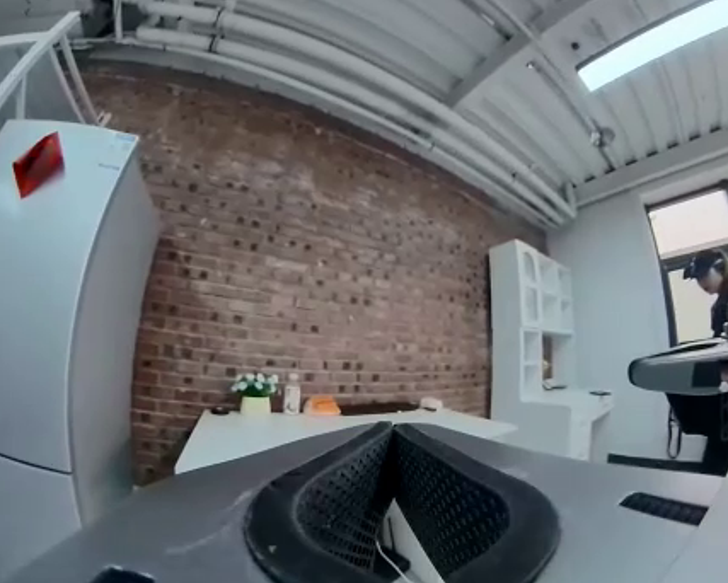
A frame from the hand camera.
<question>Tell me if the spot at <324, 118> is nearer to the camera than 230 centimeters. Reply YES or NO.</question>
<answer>YES</answer>
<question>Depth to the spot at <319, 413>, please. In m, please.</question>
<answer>1.087 meters</answer>
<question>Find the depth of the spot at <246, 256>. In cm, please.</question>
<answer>116.6 centimeters</answer>
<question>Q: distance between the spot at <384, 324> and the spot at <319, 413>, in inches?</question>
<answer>23.3 inches</answer>
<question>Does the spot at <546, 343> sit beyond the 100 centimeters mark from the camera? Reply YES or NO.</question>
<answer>YES</answer>
